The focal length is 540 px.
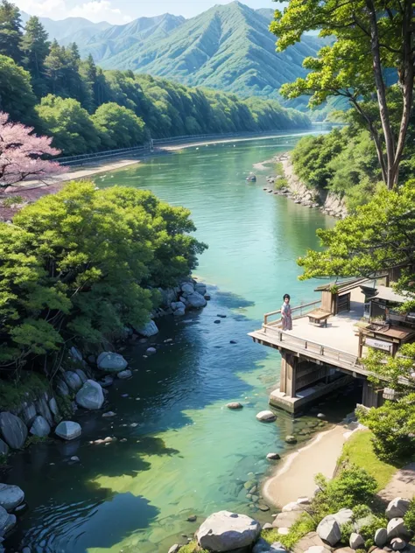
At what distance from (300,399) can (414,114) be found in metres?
35.9

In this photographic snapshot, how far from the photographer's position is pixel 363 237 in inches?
548

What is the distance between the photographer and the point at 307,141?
247ft

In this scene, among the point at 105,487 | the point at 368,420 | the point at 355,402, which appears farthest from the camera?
the point at 355,402

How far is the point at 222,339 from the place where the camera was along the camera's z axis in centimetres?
3130

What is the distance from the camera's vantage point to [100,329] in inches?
1070

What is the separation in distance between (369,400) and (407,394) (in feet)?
21.2

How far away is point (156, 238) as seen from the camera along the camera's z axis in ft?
117

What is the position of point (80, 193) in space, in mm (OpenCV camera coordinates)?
(-6112, -3970, 25969)

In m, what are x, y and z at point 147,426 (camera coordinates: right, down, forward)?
(-2.54, 6.35, 22.89)

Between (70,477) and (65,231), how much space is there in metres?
10.6

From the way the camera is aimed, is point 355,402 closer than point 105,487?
No

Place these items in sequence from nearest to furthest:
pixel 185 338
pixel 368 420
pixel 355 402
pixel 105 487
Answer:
1. pixel 368 420
2. pixel 105 487
3. pixel 355 402
4. pixel 185 338

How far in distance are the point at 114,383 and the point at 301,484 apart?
11.4 m

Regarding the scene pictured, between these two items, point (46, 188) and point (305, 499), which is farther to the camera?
point (46, 188)

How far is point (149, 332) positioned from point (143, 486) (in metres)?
13.8

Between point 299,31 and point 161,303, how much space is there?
22.3 m

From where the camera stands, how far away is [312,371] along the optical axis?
2430 centimetres

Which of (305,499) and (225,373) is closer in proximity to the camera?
(305,499)

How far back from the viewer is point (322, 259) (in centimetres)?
1468

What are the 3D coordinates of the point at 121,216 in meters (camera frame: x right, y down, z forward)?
(-4.64, -3.23, 29.11)

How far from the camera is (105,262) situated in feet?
86.0

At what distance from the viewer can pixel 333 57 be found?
1753 centimetres
